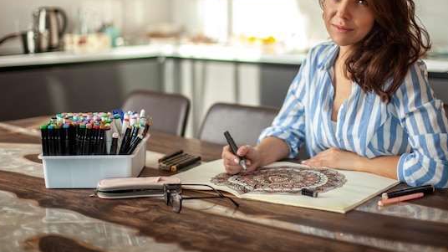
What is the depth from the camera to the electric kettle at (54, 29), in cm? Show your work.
Edges: (50, 6), (50, 50)
True size across the line of sight ~ 29.0 cm
Size in the image = 50 - 6 = 44 px
Focal length ~ 680 px
Distance = focal length * true size / size in the image = 680 * 29.0 / 44 = 448.2 cm
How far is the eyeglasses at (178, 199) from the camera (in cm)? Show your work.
Edges: (164, 200), (235, 200)
True size across the line of sight ~ 16.1 cm
Size in the image = 235 - 164 = 71 px
Distance = focal length * true size / size in the image = 680 * 16.1 / 71 = 154.2 cm
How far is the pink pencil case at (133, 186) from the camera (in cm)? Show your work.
Edges: (95, 189), (181, 185)
True size across the line of sight ~ 20.0 cm
Size in the image = sqrt((181 - 95)**2 + (189 - 185)**2) = 86 px
Distance = focal length * true size / size in the image = 680 * 20.0 / 86 = 158.1 cm
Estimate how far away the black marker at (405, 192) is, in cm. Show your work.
Edges: (381, 195), (435, 188)
True size across the line of sight ~ 12.4 cm
Size in the image = sqrt((435 - 381)**2 + (195 - 188)**2) = 54 px
Distance = focal length * true size / size in the image = 680 * 12.4 / 54 = 156.1 cm
